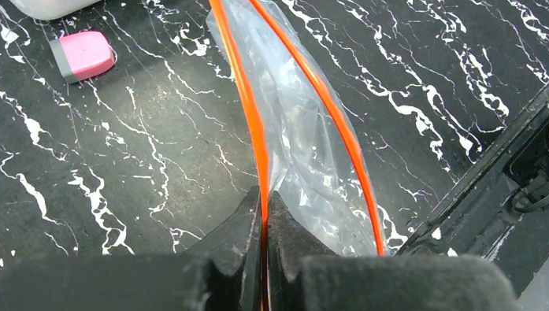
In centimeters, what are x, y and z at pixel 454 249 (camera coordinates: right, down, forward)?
(20.4, 10.8, 38.8)

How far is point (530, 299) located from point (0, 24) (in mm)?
659

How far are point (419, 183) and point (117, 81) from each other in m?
0.358

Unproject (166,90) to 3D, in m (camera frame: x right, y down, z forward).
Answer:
(-0.118, -0.071, 0.369)

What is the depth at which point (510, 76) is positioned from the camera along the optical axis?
1.514ft

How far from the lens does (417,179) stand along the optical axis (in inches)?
15.72

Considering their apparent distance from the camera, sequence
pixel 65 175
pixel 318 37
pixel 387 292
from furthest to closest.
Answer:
pixel 318 37
pixel 65 175
pixel 387 292

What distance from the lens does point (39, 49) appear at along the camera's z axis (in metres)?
0.354

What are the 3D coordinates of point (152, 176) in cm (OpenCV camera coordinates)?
(-12.5, 2.2, 34.5)

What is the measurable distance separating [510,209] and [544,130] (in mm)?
120

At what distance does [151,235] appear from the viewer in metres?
0.332

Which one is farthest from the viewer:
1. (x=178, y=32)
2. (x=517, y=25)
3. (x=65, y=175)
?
(x=517, y=25)

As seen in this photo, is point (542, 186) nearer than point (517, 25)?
Yes

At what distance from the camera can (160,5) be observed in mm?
392

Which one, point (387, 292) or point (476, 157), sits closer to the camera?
point (387, 292)

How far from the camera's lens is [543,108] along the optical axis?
46.0 cm

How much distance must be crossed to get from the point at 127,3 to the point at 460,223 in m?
0.461

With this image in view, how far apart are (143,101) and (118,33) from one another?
0.087 meters

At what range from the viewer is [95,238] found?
0.322 metres

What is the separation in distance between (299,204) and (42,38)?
0.327 meters

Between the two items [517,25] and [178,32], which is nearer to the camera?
[178,32]

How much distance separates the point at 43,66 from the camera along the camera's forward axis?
35.1cm

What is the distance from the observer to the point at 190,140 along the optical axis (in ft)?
1.185
